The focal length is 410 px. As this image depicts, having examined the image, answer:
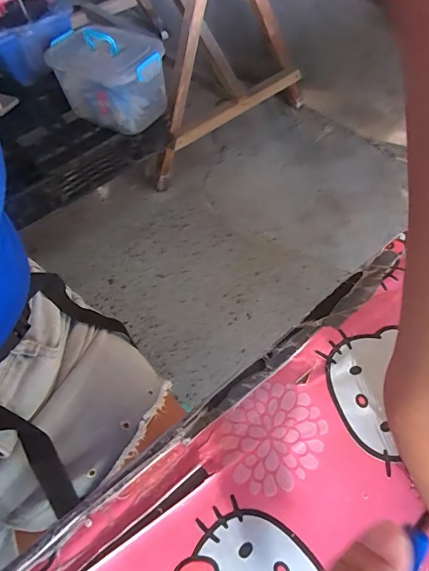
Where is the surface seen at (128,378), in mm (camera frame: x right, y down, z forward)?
(-94, 102, 443)

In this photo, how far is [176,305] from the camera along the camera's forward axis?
1345mm

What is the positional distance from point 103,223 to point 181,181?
353 millimetres

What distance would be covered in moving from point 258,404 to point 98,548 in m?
0.120

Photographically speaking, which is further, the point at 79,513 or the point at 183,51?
the point at 183,51

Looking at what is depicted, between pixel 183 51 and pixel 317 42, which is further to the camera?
pixel 317 42

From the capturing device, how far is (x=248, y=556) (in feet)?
0.715

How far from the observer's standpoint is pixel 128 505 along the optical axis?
0.761ft

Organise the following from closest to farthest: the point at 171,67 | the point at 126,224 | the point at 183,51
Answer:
the point at 183,51, the point at 126,224, the point at 171,67

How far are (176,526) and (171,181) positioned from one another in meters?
1.502

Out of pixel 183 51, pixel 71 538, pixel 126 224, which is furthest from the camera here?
pixel 126 224

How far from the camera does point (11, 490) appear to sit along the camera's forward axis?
1.183 feet

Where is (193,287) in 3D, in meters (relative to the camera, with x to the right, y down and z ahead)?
(-0.072, 0.007, 1.367)

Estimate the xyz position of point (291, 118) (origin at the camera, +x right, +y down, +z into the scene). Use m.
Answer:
(0.346, -0.756, 1.831)

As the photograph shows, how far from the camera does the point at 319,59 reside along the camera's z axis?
1.616 m

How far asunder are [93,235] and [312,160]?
927mm

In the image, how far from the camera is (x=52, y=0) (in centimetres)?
139.9

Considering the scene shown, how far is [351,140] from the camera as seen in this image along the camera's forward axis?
1.722m

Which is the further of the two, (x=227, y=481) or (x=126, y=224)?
(x=126, y=224)

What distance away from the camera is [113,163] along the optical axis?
4.485 feet

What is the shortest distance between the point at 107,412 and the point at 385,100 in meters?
1.570

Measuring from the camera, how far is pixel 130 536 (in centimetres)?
22.4

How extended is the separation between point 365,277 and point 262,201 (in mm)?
1314
